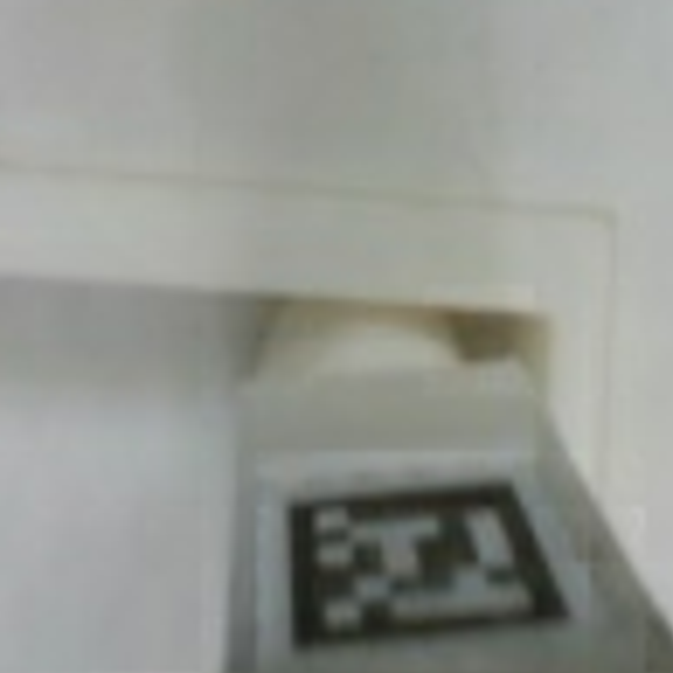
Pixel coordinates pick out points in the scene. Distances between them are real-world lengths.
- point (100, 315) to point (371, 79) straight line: 5 cm.
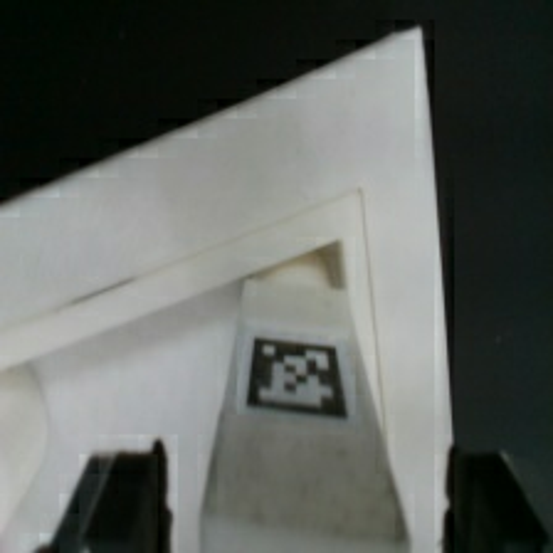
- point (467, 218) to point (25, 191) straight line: 16 cm.
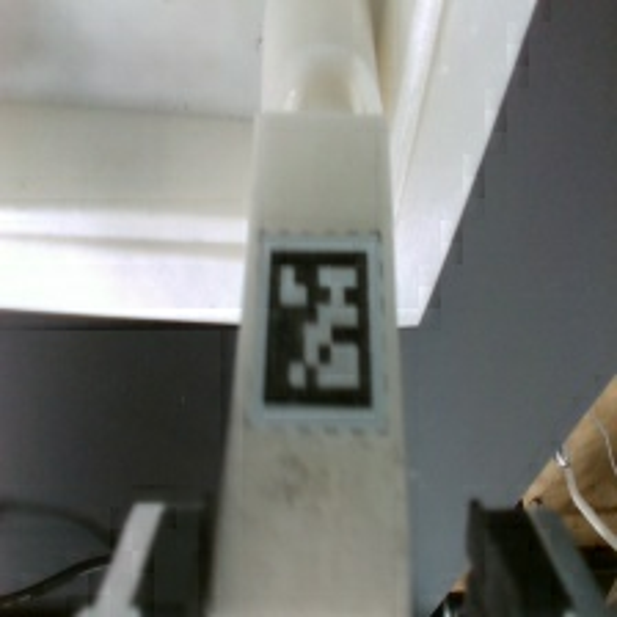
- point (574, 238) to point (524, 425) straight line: 10 cm.
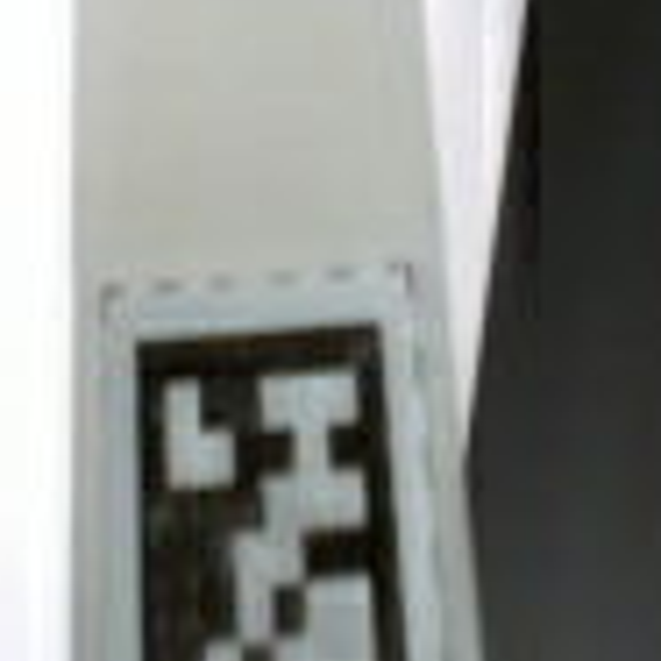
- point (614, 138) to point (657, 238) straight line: 2 cm.
